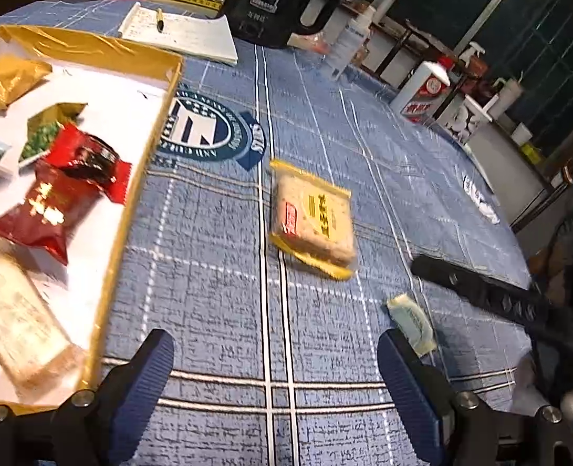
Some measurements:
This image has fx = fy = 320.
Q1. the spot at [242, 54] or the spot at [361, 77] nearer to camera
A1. the spot at [242, 54]

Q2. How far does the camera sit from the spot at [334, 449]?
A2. approximately 156 millimetres

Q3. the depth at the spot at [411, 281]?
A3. approximately 295 millimetres

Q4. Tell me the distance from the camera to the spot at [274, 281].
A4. approximately 214 millimetres

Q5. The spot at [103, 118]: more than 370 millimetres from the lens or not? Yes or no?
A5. no

